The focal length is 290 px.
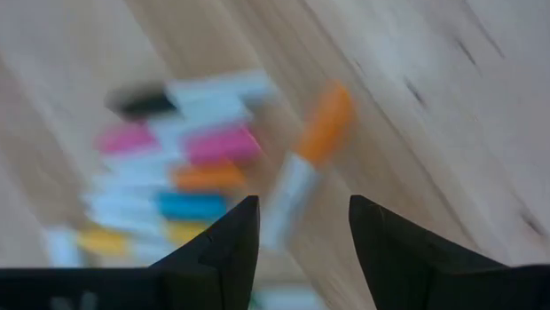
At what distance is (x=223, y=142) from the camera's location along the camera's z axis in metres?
0.145

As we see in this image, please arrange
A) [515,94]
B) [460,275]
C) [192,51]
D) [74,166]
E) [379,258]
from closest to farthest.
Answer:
[460,275], [379,258], [515,94], [192,51], [74,166]

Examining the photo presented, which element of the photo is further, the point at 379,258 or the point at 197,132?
the point at 197,132

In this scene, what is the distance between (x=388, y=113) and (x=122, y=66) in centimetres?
14.6

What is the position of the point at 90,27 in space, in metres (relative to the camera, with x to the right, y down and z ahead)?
(-0.107, -0.073, 0.165)

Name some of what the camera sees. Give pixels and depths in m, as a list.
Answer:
- orange-capped marker (309,158): 0.139 m

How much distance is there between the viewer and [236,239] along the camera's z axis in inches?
2.80

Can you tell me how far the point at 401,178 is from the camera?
0.447 feet

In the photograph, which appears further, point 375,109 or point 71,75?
point 71,75

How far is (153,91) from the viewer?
0.512 ft

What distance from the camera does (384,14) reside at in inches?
5.15

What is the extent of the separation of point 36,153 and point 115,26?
0.317 feet

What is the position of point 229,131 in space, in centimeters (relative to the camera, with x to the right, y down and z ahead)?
(-2.3, -1.2, 14.6)

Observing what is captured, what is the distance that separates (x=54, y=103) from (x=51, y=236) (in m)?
0.082

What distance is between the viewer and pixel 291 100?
144 mm

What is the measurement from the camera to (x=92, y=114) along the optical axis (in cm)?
17.0

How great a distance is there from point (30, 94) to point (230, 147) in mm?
139

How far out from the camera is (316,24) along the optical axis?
138 mm
